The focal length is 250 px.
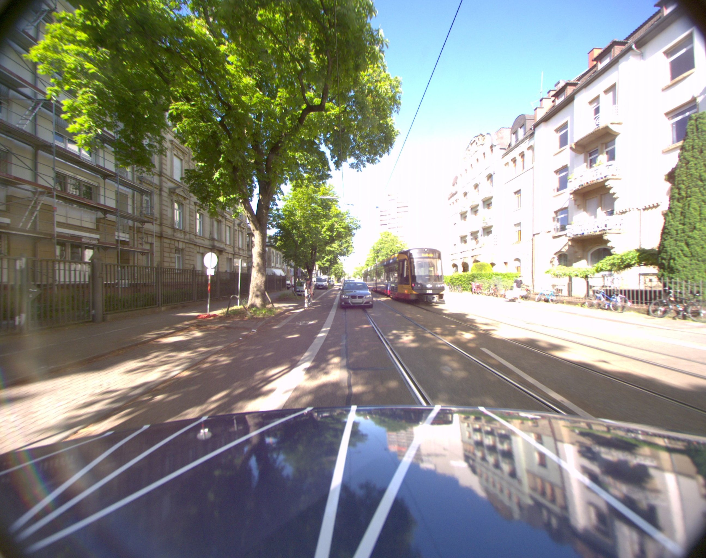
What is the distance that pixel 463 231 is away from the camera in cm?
3710

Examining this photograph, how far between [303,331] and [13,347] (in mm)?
6698

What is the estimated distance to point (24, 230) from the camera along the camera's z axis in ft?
35.3

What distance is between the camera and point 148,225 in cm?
1763

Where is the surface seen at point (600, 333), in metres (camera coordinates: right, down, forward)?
(7.39, 1.55, 7.43)

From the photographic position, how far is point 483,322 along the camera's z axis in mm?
9270

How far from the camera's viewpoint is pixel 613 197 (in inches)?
642

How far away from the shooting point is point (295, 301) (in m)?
18.5

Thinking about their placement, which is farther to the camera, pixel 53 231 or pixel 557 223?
pixel 557 223

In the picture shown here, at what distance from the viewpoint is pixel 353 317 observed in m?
10.5

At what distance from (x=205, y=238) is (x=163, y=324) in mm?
18698

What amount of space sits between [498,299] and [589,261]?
720 centimetres

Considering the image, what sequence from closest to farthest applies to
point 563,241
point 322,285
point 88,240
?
point 88,240 < point 563,241 < point 322,285

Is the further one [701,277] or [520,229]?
[520,229]

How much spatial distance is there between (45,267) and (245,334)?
5422 millimetres

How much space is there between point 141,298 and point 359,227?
2028 centimetres

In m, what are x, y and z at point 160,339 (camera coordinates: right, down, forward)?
(-5.27, 1.56, 6.75)

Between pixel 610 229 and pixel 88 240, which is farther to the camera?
pixel 610 229

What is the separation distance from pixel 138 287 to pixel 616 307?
20.0 metres

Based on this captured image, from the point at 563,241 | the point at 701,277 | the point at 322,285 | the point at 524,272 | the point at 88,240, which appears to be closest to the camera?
the point at 701,277

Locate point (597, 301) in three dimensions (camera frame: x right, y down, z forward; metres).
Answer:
(11.34, 0.91, 11.57)

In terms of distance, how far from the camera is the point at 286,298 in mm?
19175

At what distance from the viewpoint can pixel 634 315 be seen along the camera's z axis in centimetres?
1021
